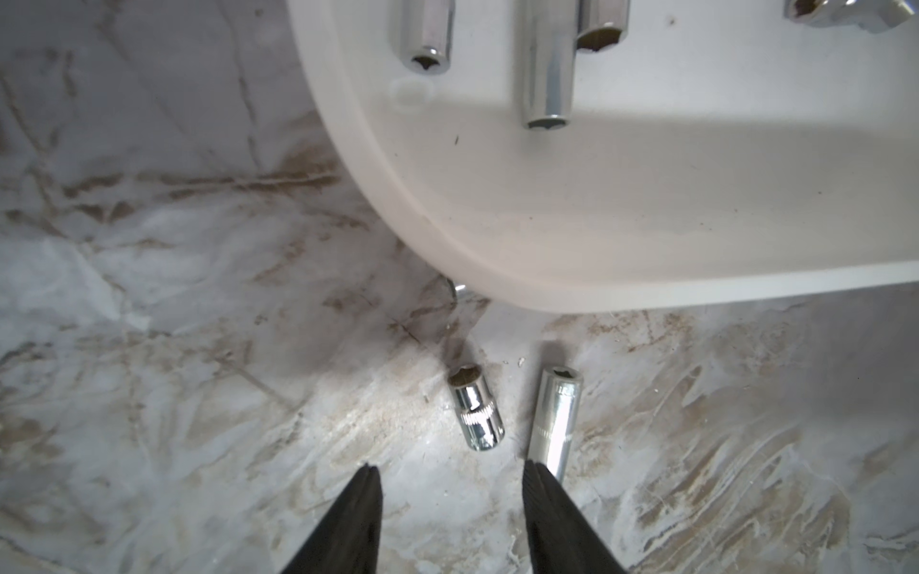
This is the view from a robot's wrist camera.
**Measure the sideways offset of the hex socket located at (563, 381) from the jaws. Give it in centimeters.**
4.4 cm right

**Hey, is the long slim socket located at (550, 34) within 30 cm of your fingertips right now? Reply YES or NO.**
YES

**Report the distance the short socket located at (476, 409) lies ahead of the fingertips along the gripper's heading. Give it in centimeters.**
about 2.9 cm

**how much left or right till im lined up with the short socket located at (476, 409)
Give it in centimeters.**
0.9 cm right

